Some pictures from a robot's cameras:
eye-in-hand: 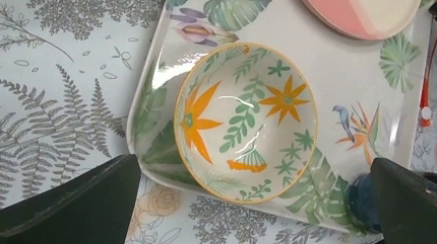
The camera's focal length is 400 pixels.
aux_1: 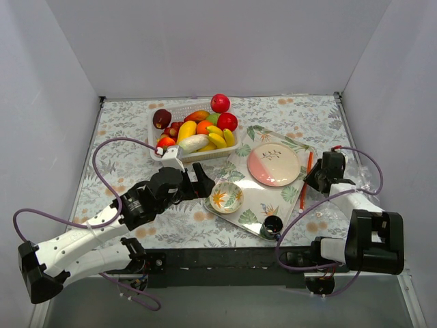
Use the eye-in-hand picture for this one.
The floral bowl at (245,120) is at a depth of 13.6 inches.
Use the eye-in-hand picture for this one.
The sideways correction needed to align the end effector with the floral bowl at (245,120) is 0.4 inches to the left.
